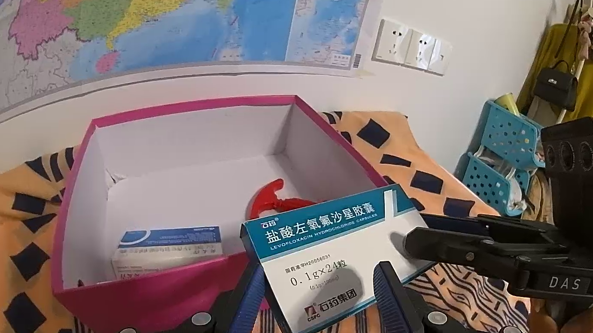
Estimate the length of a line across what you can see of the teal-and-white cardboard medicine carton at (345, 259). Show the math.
Physical span ≈ 5.8 cm
Edge pixels: (322, 202), (366, 307)
Span in pixels = √((366 - 322)² + (307 - 202)²) = 114 px
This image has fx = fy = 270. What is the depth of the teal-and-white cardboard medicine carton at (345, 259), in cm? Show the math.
Distance from the camera = focal length × physical span / span in pixels = 270 × 5.8 / 114 = 13.7 cm
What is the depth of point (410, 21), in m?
0.419
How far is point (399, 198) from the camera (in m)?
0.154
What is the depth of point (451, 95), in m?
0.629
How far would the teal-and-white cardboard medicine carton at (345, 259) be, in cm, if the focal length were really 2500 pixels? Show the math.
Distance from the camera = focal length × physical span / span in pixels = 2500 × 5.8 / 114 = 127.2 cm
